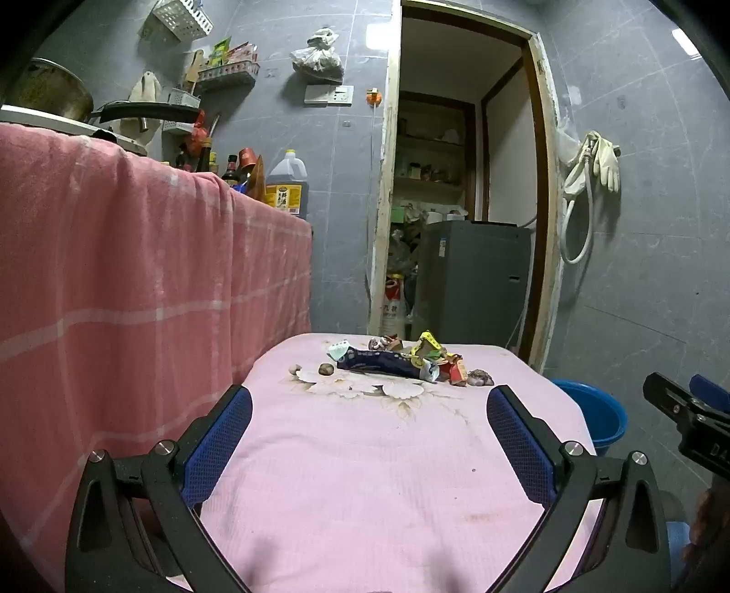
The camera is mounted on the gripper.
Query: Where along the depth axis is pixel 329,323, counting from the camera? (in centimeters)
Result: 94.7
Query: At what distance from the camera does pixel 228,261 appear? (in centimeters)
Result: 28.6
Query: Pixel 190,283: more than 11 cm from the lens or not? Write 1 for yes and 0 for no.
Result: 1
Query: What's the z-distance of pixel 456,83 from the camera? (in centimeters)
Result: 160.8
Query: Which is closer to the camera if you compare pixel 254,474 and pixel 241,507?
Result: pixel 241,507
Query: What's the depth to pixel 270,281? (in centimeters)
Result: 47.6
